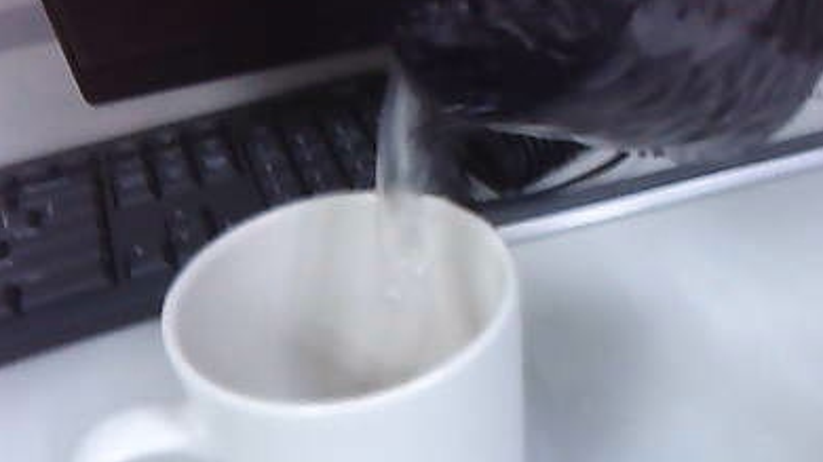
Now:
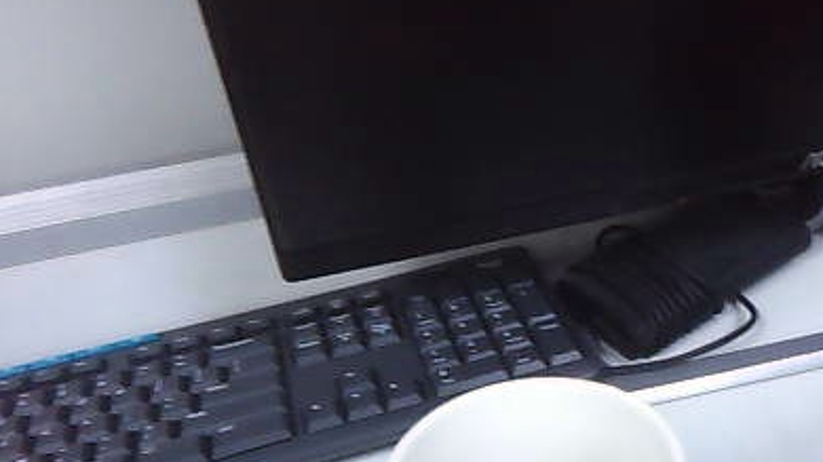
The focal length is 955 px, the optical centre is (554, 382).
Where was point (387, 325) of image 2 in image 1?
[223, 160]
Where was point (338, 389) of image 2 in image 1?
[167, 231]
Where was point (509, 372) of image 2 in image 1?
hidden
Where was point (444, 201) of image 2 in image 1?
[270, 5]
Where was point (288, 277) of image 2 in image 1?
[92, 100]
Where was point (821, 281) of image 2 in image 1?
hidden
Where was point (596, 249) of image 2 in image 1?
hidden
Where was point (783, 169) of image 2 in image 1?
out of view
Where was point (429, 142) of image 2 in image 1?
out of view
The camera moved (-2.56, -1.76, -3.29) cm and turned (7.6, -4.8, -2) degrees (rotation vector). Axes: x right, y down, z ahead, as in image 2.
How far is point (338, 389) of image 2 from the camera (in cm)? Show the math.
In image 1: (167, 231)
Lens distortion: small
With the camera's turn undone = (167, 231) rotated by (-7.6, 4.8, 2) degrees = (265, 350)
Parallax in x = 265 - 338 = -73 px
Pixels from centre = 265 - 554 = -289 px
Depth = (focal length × move right - pixels from centre × move ahead) / parallax = (955 × (-2.56) - (-289) × (-3.29)) / (-73) = (-2444.8 - 950.81) / (-73) = -3395.61 / (-73) = 46.5 cm
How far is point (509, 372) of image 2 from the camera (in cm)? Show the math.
In image 1: hidden, so can't triangulate
Depth ≈ 47.3 cm
